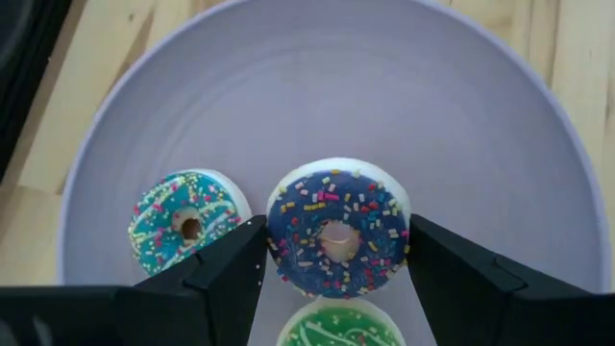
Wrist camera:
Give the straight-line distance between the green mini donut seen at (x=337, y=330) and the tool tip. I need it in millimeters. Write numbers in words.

Thirty-two millimetres

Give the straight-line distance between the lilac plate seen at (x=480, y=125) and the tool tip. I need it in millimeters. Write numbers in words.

Sixty millimetres

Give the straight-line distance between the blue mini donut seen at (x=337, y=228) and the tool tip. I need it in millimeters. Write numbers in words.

Fifteen millimetres

